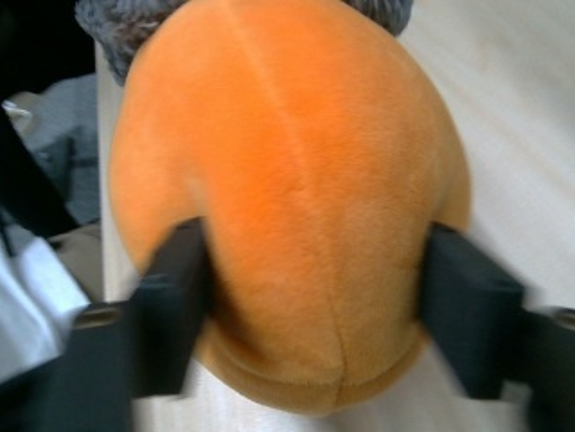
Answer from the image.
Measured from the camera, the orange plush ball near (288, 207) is 3.0 inches away.
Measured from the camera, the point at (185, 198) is 3.5 inches away.
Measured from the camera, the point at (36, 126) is 60.1 inches away.
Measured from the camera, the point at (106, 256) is 8.4 inches away.
